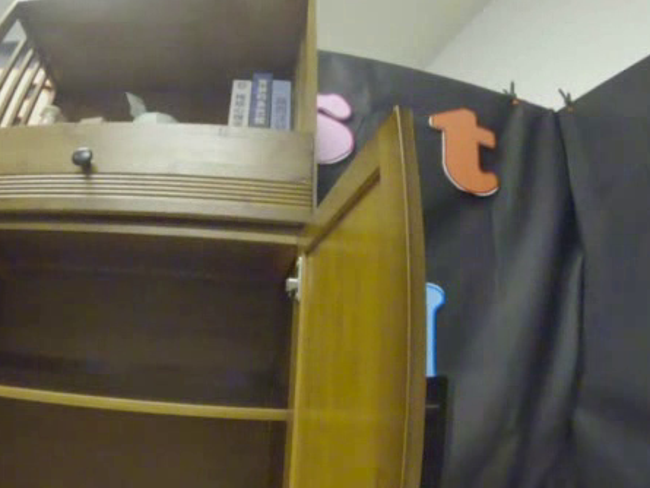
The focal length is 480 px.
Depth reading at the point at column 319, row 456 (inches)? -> 13.6
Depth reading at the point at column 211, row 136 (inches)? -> 22.9
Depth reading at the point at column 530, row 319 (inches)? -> 39.4
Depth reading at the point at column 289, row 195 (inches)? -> 22.0
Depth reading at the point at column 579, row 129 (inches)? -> 47.8
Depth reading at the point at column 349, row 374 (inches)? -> 12.3
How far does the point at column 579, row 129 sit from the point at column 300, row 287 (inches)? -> 45.3
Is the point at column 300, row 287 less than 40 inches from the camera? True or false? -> true
